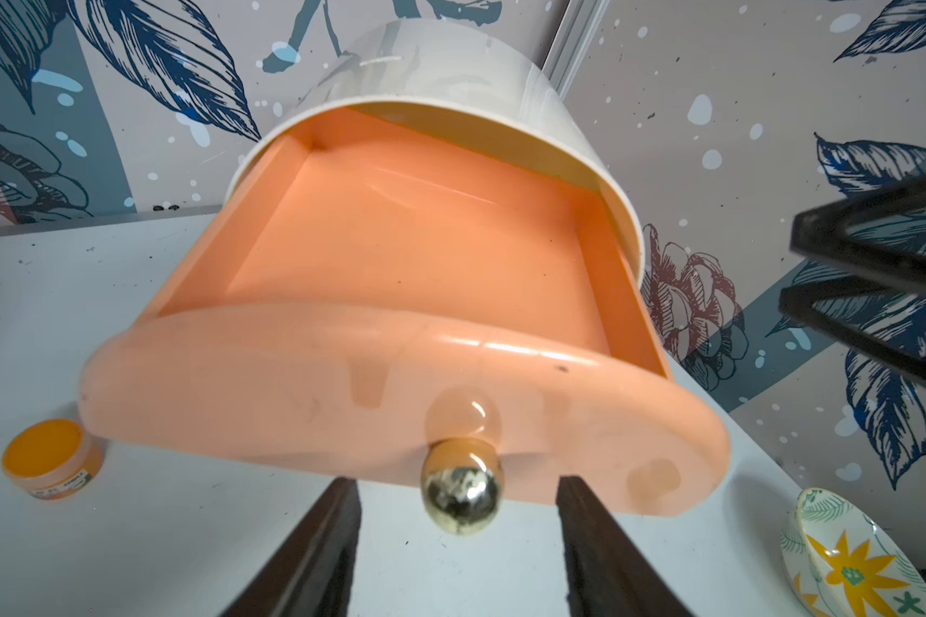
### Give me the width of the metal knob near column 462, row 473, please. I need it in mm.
It's about 22 millimeters across.

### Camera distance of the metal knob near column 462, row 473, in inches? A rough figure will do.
Roughly 4 inches.

